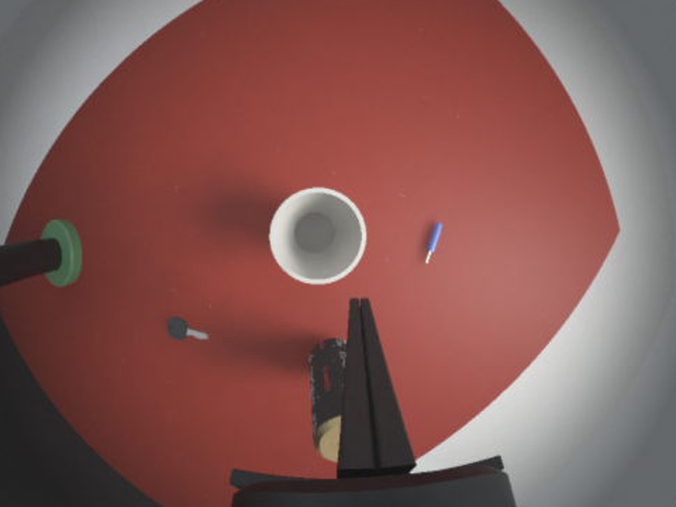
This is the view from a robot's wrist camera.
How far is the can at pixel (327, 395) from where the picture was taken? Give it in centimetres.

Looks like 17.8 cm.

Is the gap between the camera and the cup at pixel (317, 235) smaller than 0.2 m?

No.

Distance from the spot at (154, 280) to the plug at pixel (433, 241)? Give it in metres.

I get 0.312 m.

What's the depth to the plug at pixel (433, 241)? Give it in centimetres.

It's 27.2 cm away.

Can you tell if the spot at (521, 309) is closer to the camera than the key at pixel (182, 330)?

No.

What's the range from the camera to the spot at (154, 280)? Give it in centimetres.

Close to 24.9 cm.

